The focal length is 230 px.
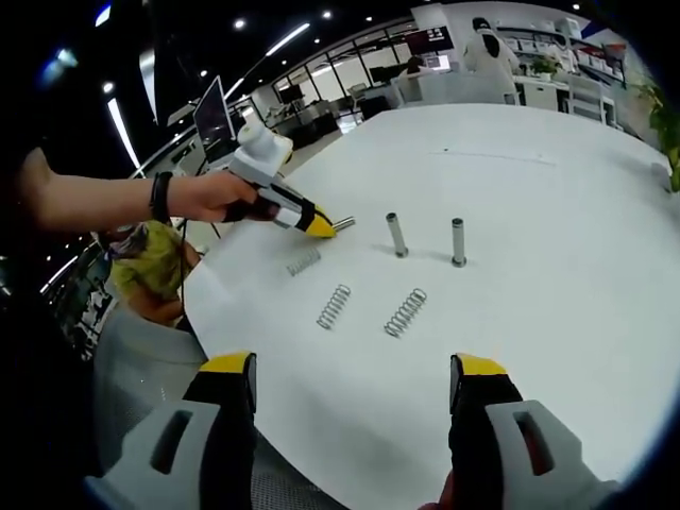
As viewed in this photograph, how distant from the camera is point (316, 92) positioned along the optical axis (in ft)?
14.902

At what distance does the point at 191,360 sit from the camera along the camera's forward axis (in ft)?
0.957

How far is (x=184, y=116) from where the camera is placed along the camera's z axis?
147.29 inches

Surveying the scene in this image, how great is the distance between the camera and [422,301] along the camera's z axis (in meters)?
0.217

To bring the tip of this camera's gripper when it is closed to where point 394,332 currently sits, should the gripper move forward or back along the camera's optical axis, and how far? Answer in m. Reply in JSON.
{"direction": "forward", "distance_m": 0.080}

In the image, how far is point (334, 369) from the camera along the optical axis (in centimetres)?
20.1

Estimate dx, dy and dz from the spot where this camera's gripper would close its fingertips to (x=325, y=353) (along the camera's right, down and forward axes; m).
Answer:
(-0.029, 0.034, 0.091)

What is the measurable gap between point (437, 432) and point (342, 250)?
0.256 m

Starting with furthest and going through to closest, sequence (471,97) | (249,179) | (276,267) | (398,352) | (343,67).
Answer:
(343,67), (471,97), (276,267), (249,179), (398,352)

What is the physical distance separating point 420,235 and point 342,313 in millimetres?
141

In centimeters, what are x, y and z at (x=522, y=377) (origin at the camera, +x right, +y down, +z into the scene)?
(14.2, 9.7, 12.5)

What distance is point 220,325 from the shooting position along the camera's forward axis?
0.308 metres

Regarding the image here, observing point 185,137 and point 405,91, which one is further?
point 185,137

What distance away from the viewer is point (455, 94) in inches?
32.01

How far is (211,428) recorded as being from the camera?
3.9 cm

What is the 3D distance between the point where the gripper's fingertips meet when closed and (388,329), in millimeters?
91

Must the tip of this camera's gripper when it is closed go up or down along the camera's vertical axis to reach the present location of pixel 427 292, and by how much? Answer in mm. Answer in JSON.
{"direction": "up", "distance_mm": 27}

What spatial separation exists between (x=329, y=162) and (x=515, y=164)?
1.670 feet

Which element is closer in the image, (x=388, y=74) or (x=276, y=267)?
(x=276, y=267)

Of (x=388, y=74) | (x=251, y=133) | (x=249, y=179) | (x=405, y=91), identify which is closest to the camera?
(x=251, y=133)

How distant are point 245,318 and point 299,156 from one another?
420.1 centimetres

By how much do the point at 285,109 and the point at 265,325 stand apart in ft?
17.947

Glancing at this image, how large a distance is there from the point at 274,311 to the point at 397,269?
0.170 m

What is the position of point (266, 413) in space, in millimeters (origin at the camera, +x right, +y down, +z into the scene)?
(-88, 163, 185)

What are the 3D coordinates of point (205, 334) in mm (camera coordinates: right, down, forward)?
(-242, 125, 308)

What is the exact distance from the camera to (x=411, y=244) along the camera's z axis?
0.909 feet
